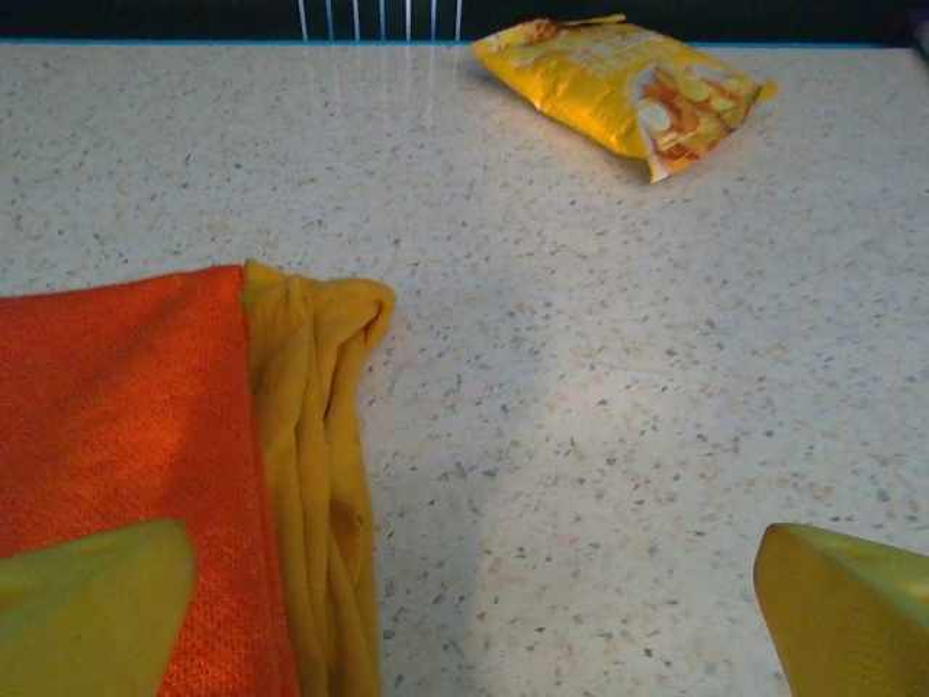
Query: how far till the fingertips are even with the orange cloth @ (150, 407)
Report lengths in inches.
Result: 1.9 inches forward.
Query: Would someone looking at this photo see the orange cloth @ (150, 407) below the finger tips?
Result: No.
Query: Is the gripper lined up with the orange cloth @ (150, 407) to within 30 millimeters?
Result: no
